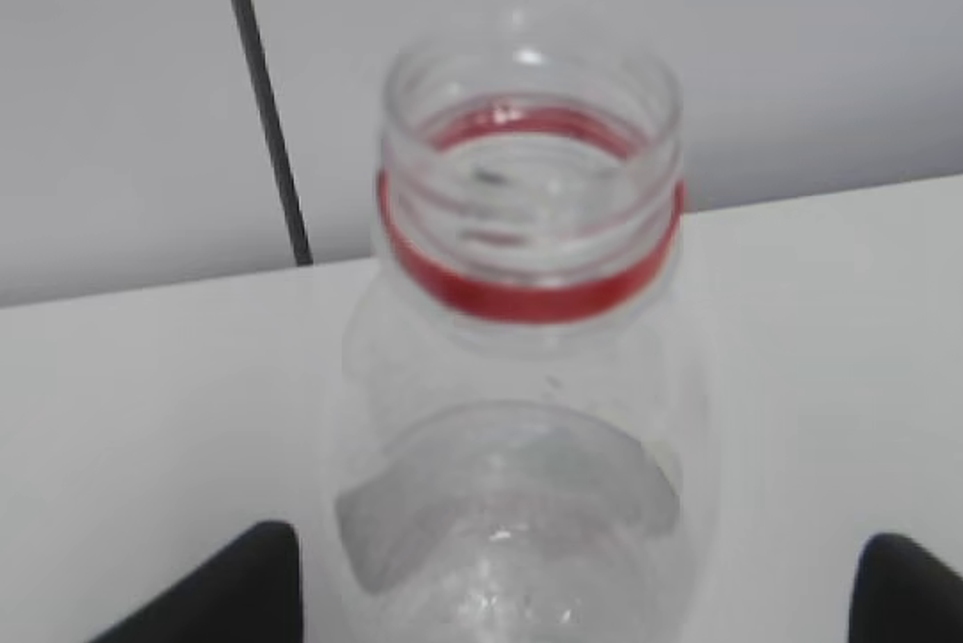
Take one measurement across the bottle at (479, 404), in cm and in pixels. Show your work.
Physical size ≈ 14.2 cm
Edge pixels: (337, 404), (705, 404)
Apparent size = 705 − 337 = 368 px
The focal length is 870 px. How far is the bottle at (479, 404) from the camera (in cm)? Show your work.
Distance = focal length × physical size / apparent size = 870 × 14.2 / 368 = 33.6 cm
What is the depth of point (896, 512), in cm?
31.7
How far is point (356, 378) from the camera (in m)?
0.34
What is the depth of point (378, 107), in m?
0.36
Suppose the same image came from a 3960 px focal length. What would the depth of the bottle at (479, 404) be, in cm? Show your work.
Distance = focal length × physical size / apparent size = 3960 × 14.2 / 368 = 152.8 cm
